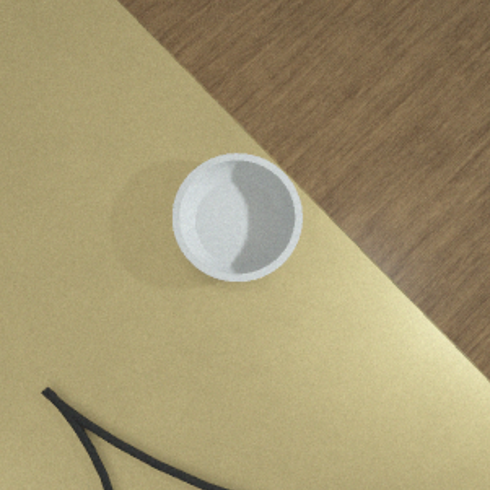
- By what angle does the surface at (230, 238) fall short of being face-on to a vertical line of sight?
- 0 deg.
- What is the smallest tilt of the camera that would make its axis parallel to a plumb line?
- 7 deg.
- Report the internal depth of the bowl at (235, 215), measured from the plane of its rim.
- 2 cm.
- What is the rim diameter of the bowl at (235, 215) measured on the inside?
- 8 cm.
